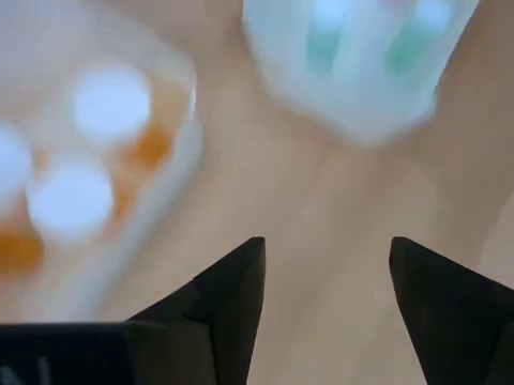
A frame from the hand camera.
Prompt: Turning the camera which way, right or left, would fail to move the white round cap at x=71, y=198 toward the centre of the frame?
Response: Right.

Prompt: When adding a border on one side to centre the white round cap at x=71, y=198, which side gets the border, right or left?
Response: Left.

